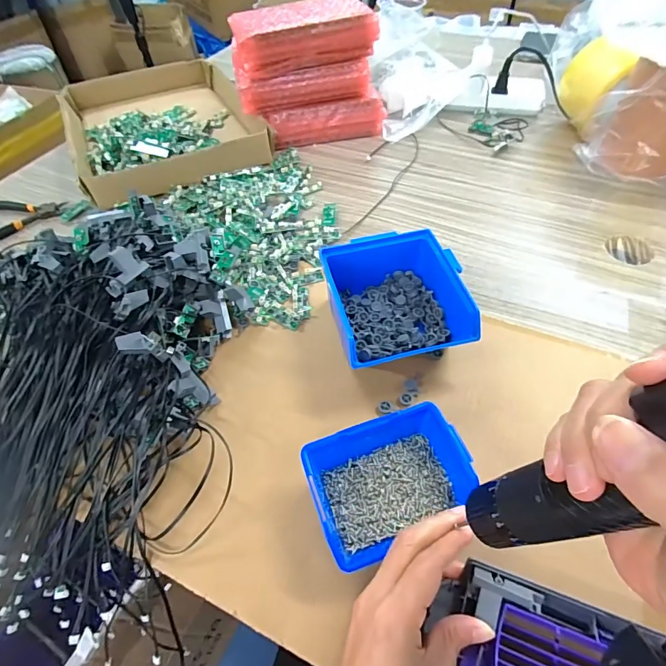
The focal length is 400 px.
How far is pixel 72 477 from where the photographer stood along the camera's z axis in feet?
1.046

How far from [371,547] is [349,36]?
655 millimetres

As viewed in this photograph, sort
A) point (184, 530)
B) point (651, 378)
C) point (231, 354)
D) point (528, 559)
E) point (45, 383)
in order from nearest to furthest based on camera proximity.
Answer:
point (651, 378)
point (528, 559)
point (184, 530)
point (45, 383)
point (231, 354)

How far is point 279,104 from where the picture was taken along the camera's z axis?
63.0cm

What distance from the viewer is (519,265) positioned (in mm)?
469

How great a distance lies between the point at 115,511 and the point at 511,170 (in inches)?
25.44

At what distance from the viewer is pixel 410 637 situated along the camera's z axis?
20.9 centimetres

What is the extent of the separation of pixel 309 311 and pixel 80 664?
45.7 cm

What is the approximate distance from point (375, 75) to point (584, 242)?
51.8 centimetres

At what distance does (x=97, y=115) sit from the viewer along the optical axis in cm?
78.0

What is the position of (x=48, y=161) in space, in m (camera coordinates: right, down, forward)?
(-0.483, -0.290, 0.679)

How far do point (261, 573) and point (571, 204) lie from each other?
575mm

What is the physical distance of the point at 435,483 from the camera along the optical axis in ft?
0.978

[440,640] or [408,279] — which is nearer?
[440,640]

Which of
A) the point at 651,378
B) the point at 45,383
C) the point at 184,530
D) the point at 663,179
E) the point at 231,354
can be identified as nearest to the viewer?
the point at 651,378

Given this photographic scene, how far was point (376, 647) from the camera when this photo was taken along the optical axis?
0.209 meters

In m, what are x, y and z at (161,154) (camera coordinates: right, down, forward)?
(-0.260, -0.271, 0.607)

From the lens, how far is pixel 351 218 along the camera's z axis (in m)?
0.541

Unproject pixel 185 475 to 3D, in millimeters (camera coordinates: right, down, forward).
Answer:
(-122, 118, 332)

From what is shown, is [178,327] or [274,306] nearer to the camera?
[178,327]

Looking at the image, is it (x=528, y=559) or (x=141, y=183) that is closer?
(x=528, y=559)

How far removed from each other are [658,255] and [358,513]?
0.463 metres

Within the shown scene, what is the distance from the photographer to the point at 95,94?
78.1 cm
